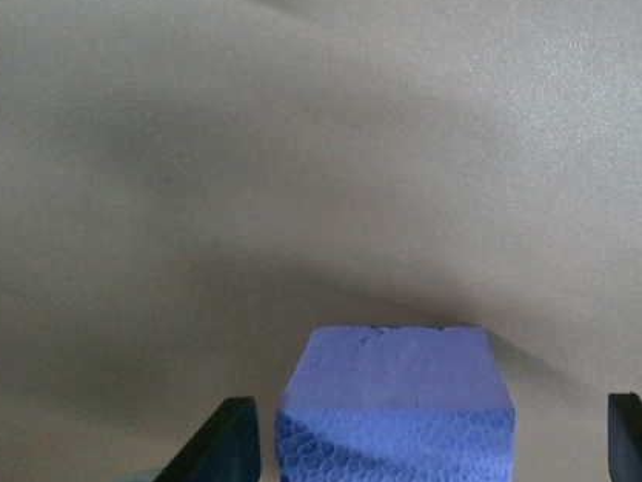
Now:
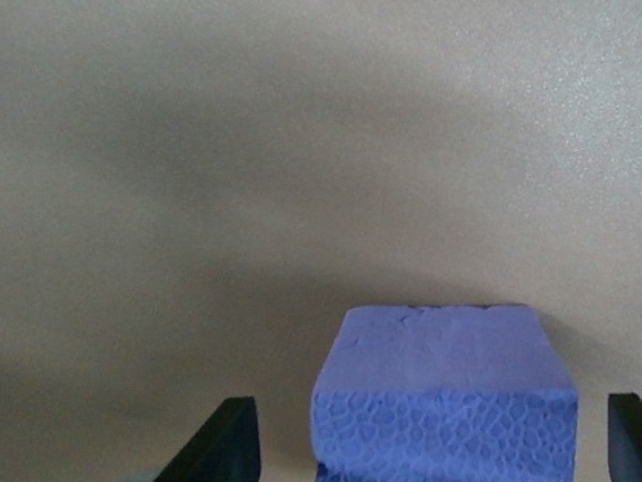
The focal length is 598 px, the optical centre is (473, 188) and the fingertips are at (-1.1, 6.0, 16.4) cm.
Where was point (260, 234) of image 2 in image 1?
[242, 229]
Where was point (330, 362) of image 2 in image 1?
[294, 381]
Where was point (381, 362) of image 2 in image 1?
[341, 382]
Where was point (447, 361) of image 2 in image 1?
[400, 380]
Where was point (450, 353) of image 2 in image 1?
[404, 373]
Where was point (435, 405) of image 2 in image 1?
[388, 423]
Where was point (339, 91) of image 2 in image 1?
[317, 96]
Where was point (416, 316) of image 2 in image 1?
[376, 337]
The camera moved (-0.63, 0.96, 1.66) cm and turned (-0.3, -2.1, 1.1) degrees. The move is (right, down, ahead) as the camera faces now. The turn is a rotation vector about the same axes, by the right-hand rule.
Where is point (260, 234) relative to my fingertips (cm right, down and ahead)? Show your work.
Match in image 1: (242, 229)
Lens distortion: small
With the camera's turn undone = (242, 229) rotated by (0.3, 2.1, -1.1) degrees = (268, 229)
Disparity in x = 268 - 260 = 8 px, too small to triangulate
Depth by eye: about 18.2 cm
Right of the camera = (x - centre x) * depth / focal length = (260 - 473) * 18.2 / 598 = -6.5 cm
Down from the camera = (y - centre y) * depth / focal length = (234 - 188) * 18.2 / 598 = 1.4 cm
Offset = (right, down, depth) - fingertips = (-6.5, 1.4, 18.2) - (-1.1, 6.0, 16.4) = (-5.4, -4.6, 1.8) cm
Would the fingertips close on that exact spot? no
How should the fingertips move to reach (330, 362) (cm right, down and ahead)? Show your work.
Match in image 1: (294, 381)
Lens distortion: small
With the camera's turn undone = (294, 381) rotated by (0.3, 2.1, -1.1) degrees = (322, 379)
Disparity in y = 379 - 362 = 17 px
Pixels from centre = 379 - 188 = 191 px
Depth = (focal length * move down - pixels from centre * move ahead) / disparity = (598 * 0.96 - 191 * 1.66) / 17 = (574.08 - 317.06) / 17 = 257.02 / 17 = 15.1 cm
Right of the camera = (x - centre x) * depth / focal length = (330 - 473) * 15.1 / 598 = -3.6 cm
Down from the camera = (y - centre y) * depth / focal length = (362 - 188) * 15.1 / 598 = 4.4 cm
Offset = (right, down, depth) - fingertips = (-3.6, 4.4, 15.1) - (-1.1, 6.0, 16.4) = (-2.5, -1.6, -1.3) cm
Would the fingertips close on that exact spot? maybe
